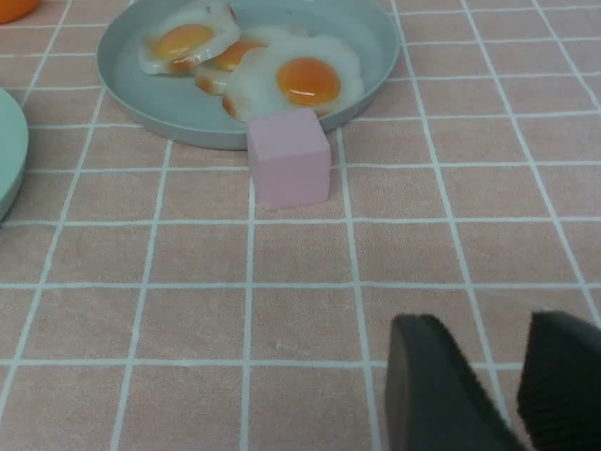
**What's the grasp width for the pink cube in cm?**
Side to side, the width of the pink cube is about 3.8 cm.

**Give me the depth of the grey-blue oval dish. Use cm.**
The photo places the grey-blue oval dish at a depth of 42.5 cm.

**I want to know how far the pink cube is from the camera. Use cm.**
Along the camera's viewing axis, the pink cube is 29.9 cm out.

